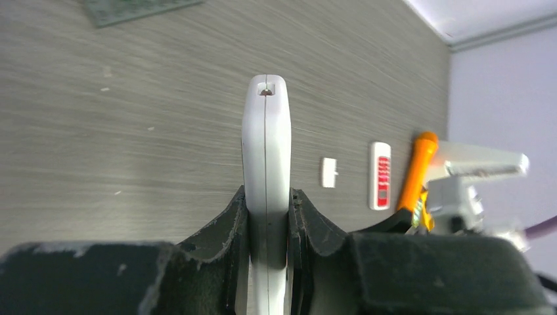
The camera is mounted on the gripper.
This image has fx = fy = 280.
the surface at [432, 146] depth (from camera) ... 65.2 cm.
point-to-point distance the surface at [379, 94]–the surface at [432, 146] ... 18.9 cm.
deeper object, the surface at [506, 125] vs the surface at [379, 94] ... The surface at [506, 125].
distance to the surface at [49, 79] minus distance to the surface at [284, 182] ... 14.6 cm.
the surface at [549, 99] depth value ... 70.3 cm.
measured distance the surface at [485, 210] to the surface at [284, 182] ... 88.2 cm.
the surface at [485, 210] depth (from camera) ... 76.6 cm.
